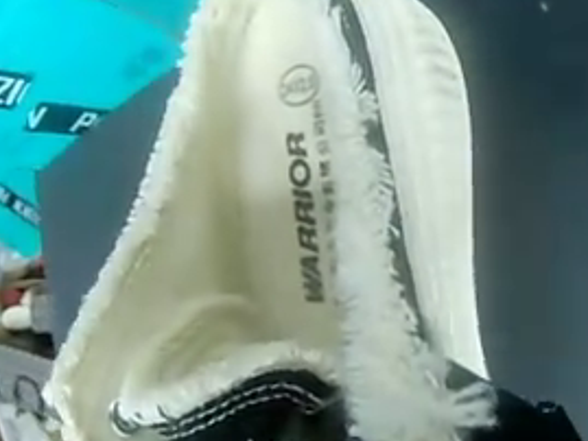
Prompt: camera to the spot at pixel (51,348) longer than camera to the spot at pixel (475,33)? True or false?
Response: True.

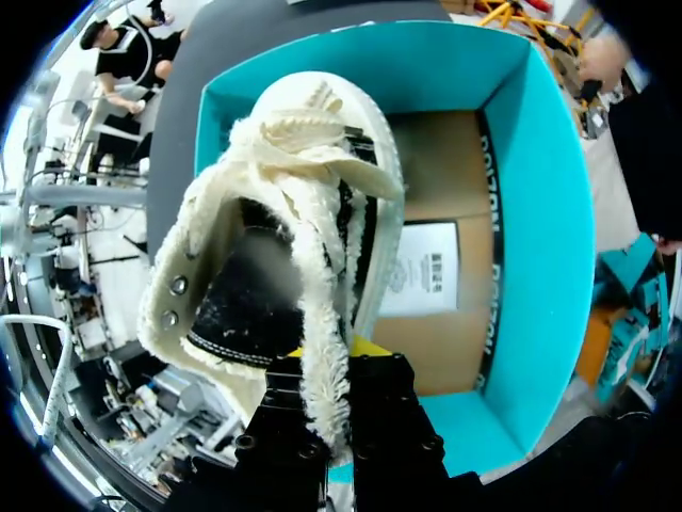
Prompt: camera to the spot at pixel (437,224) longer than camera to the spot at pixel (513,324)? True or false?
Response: True.

